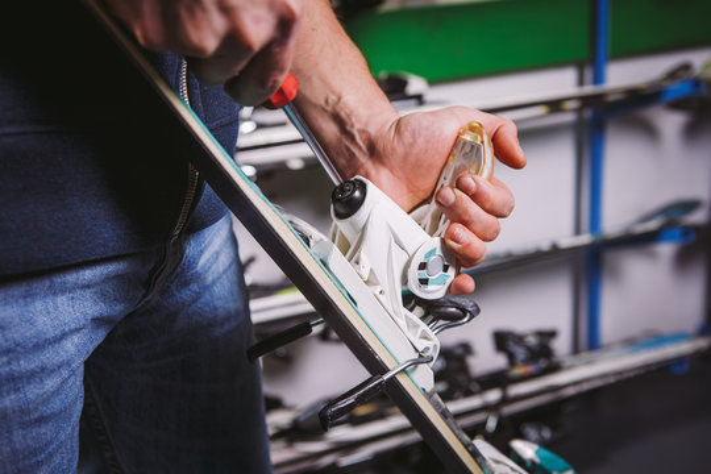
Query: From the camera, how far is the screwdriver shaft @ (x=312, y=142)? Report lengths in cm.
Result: about 63.1 centimeters
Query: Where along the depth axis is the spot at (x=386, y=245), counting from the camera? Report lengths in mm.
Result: about 581 millimeters
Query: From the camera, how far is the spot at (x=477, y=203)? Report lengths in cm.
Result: about 59.0 centimeters
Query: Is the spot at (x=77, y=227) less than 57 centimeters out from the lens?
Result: yes
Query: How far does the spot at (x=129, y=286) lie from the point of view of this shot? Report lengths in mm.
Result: about 481 millimeters
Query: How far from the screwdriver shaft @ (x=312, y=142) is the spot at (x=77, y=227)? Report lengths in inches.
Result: about 9.5 inches
